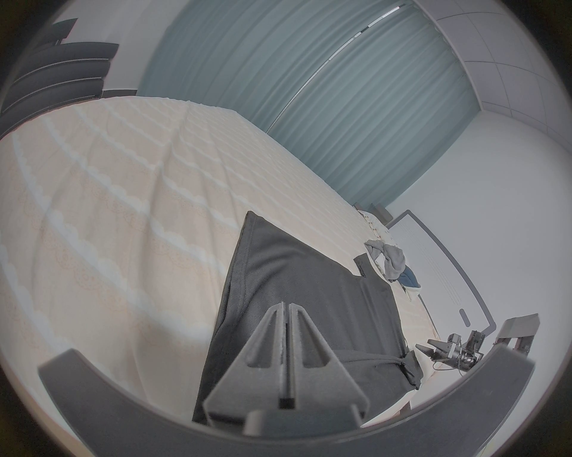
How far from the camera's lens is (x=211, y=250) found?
6.85 inches

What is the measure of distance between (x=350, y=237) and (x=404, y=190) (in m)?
1.774

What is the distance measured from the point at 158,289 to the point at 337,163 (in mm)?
1749

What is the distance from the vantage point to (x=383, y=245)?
2.397 feet

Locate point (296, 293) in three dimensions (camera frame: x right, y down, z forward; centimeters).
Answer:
(1.6, 9.3, 21.1)

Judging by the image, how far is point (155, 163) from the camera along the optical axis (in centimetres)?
18.8

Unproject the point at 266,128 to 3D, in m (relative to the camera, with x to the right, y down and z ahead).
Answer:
(-0.177, -0.969, 1.330)

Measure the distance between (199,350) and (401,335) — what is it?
20.75 inches

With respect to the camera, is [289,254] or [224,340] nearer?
[224,340]

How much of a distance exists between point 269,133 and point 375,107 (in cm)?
111.3

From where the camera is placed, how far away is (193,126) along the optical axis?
1.179 feet

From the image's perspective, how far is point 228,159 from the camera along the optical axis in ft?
1.180

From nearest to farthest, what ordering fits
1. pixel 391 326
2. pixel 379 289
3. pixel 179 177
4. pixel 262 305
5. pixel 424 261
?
1. pixel 262 305
2. pixel 179 177
3. pixel 391 326
4. pixel 379 289
5. pixel 424 261

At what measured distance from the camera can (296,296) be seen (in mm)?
208

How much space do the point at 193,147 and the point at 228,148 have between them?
0.136m

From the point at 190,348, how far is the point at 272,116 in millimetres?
1650

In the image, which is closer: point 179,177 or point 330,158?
point 179,177

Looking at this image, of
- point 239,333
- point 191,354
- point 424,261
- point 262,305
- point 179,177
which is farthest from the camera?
point 424,261

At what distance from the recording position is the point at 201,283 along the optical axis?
14.1 centimetres

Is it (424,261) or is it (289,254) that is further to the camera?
(424,261)

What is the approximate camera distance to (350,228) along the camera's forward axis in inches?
28.90

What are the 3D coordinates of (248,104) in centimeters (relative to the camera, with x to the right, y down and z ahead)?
(-34.3, -116.8, 119.2)

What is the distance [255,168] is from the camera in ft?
1.410
